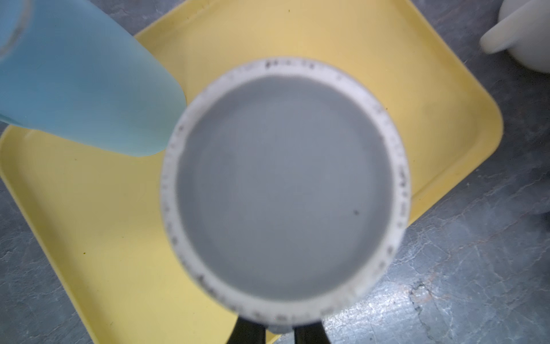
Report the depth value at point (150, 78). 13 cm
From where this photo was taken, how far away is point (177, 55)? 18 cm
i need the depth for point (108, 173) 17 cm
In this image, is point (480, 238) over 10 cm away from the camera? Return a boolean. True
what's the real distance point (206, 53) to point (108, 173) 14 cm
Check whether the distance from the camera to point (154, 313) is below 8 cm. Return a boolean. False
